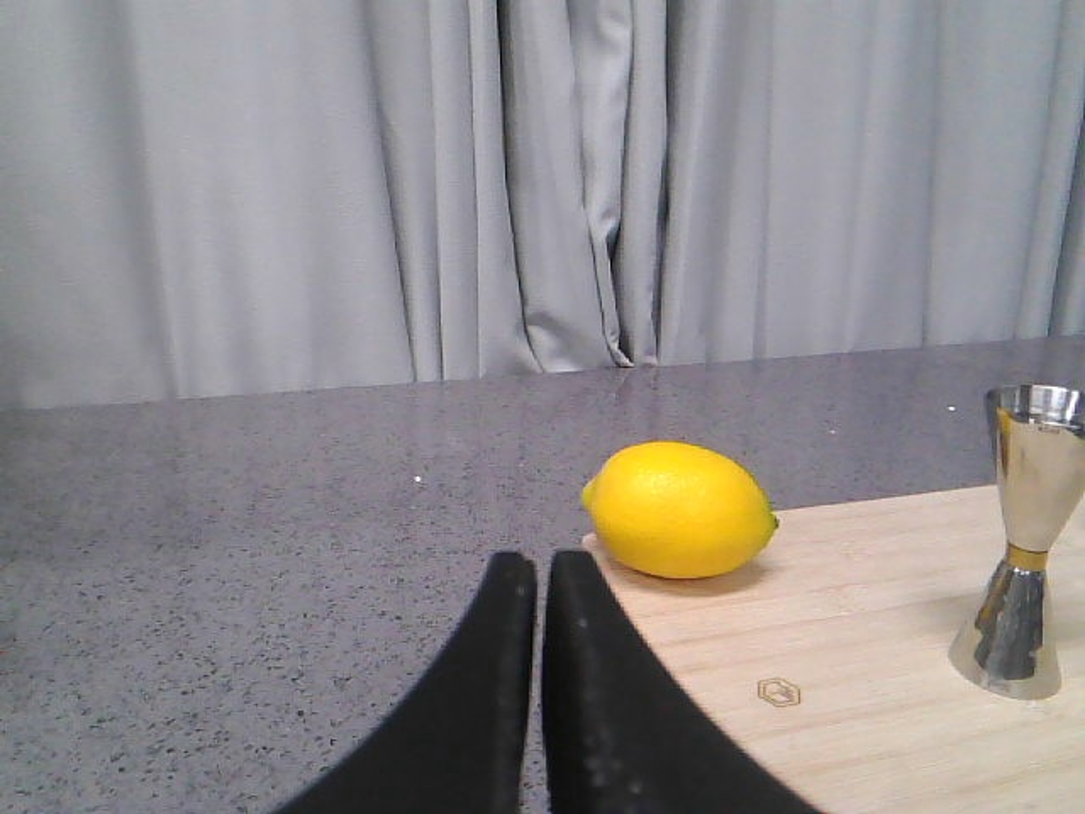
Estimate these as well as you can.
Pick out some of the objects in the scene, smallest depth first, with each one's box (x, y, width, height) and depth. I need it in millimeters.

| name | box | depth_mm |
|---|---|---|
| metal jigger | [949, 385, 136, 315] | 303 |
| wooden cutting board | [583, 487, 502, 327] | 352 |
| yellow lemon | [581, 441, 197, 137] | 376 |
| light gray curtain | [0, 0, 1085, 405] | 681 |

